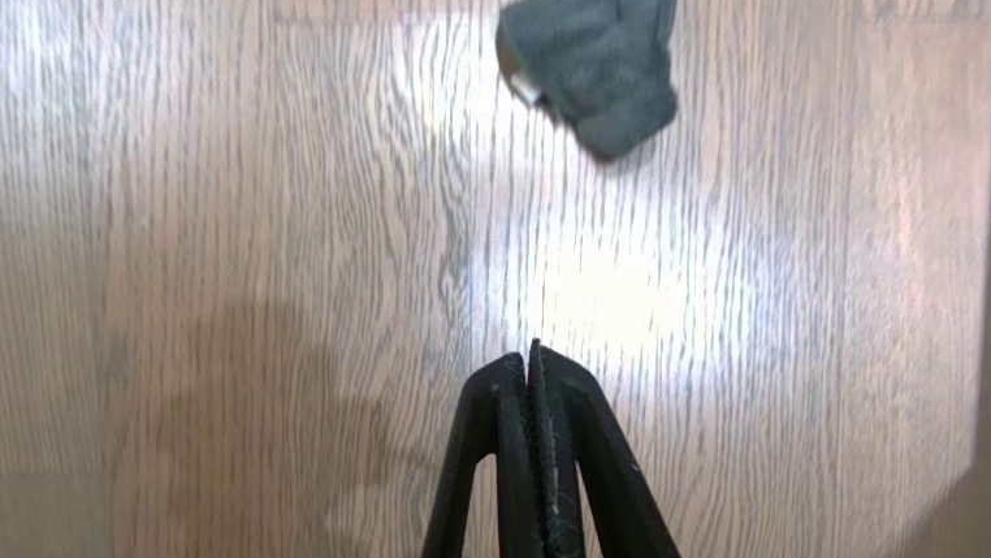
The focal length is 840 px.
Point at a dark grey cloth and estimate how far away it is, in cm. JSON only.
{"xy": [588, 29], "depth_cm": 49.6}
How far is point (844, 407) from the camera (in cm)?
57.8
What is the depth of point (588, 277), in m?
0.568
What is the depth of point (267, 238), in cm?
56.3
